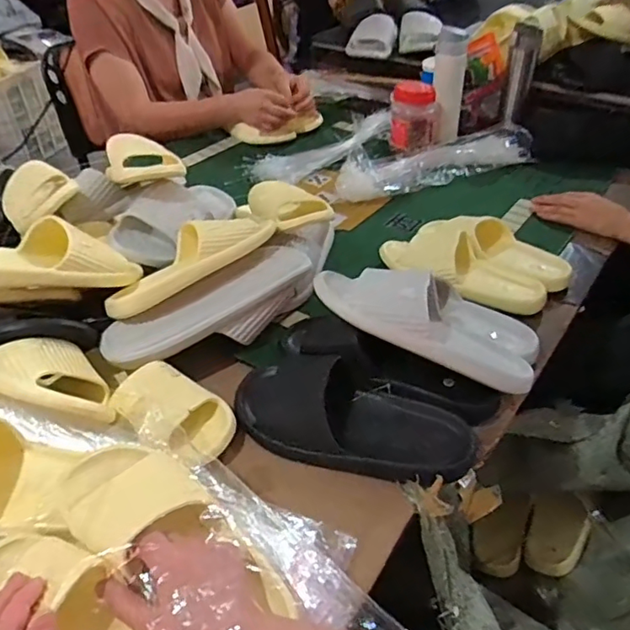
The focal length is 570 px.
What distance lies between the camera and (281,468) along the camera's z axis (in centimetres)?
61.6

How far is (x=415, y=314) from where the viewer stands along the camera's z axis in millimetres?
619

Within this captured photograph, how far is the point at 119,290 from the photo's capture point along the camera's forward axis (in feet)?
2.478

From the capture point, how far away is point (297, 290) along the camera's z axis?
0.800 m

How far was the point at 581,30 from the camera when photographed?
4.386 ft

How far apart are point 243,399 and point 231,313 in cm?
11.3

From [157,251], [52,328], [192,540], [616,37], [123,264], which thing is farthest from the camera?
[616,37]

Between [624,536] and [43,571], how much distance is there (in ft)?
2.687

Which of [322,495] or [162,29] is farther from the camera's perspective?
[162,29]

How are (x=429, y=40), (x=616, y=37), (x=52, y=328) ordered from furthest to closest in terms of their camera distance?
1. (x=429, y=40)
2. (x=616, y=37)
3. (x=52, y=328)

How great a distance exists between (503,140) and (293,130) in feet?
1.503

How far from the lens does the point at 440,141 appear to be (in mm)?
1259

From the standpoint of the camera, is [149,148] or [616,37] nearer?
[149,148]

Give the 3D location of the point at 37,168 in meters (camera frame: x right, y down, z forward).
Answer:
(-0.395, -0.209, 0.848)

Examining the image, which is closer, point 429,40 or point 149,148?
point 149,148

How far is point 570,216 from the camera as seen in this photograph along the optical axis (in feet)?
3.243

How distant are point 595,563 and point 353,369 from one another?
551mm

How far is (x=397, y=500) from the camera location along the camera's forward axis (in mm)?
567

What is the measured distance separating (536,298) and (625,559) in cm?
43.3

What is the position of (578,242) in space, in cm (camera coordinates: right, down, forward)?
(45.8, -12.4, 96.4)

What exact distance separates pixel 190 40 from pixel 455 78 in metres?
0.630

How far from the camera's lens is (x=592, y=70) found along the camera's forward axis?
51.34 inches

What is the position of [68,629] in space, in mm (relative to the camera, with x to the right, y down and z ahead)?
(-185, 237, 430)
